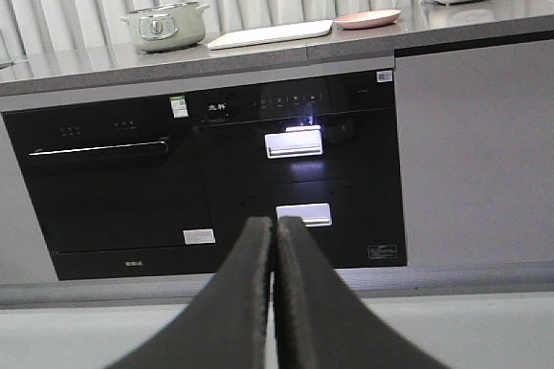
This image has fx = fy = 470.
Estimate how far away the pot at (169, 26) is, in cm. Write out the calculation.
Physical span ≈ 23.7 cm
Endpoints: (130, 32), (203, 22)
Span in the image = √((203 - 130)² + (32 - 22)²) = 74 px
Depth = focal length × physical span / span in the image = 470 × 23.7 / 74 = 150.5 cm
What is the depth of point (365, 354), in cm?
6.3
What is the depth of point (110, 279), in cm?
163.9
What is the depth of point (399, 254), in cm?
146.0
